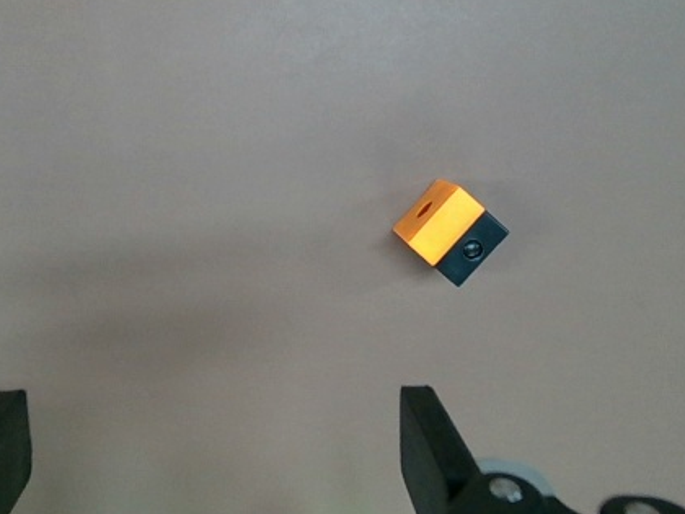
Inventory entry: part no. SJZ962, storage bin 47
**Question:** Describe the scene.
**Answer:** A small block, part orange-yellow and part dark, lies on a plain grey surface. The orange part has a hole in it, and the dark part has a round fitting. Black gripper fingers show at the bottom edge of the view.

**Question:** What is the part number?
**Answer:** SJZ962

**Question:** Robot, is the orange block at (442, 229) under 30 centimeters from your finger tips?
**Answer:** no

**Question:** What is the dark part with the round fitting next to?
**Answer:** It is right next to the orange-yellow part, joined to it.

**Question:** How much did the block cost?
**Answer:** The photo can't show that.

